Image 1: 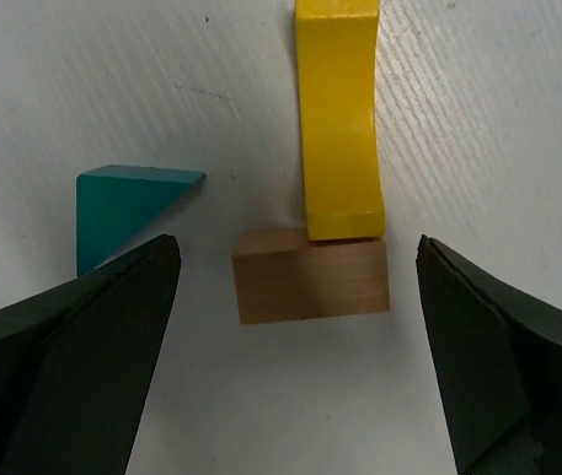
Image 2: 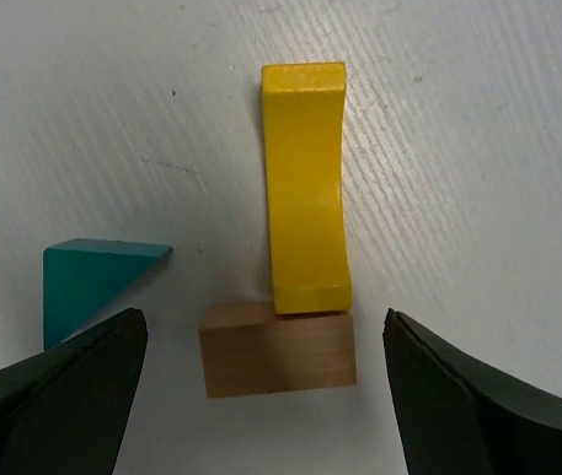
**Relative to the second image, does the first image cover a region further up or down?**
down

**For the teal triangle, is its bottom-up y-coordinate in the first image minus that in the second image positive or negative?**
positive

